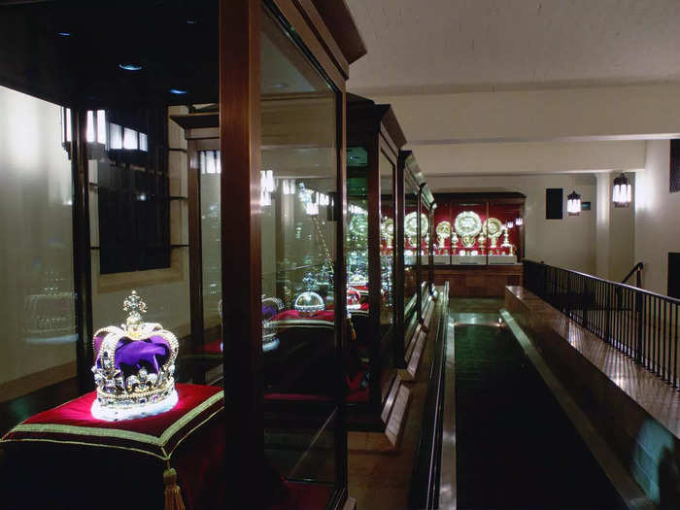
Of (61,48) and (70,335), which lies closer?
(61,48)

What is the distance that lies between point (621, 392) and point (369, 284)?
242 centimetres

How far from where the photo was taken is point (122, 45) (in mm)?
1825

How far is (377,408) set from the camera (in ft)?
10.1

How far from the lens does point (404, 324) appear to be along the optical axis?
4.70m

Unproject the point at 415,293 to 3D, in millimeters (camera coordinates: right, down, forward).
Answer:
(1020, 526, 6402)

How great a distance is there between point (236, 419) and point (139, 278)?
16.0ft

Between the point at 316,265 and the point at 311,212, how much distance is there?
32cm

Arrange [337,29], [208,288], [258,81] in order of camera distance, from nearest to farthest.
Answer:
[258,81] < [337,29] < [208,288]

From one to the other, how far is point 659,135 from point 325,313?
255 inches

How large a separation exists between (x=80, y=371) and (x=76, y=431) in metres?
0.96

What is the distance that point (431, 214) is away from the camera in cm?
1055

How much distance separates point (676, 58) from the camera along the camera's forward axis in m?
5.37

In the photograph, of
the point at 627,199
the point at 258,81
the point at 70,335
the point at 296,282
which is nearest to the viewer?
the point at 258,81

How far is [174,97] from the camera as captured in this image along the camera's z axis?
227cm

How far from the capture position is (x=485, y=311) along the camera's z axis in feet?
39.1

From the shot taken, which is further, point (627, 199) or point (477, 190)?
point (477, 190)

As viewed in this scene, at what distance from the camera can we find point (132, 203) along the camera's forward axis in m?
5.48

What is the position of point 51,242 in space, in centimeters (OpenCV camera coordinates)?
(-261, -11, 428)

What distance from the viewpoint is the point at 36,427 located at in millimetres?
1667

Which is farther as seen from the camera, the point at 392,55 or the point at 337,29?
the point at 392,55

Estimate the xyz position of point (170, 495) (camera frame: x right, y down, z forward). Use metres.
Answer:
(-0.54, 0.76, 1.50)

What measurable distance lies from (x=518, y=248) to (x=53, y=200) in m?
15.4
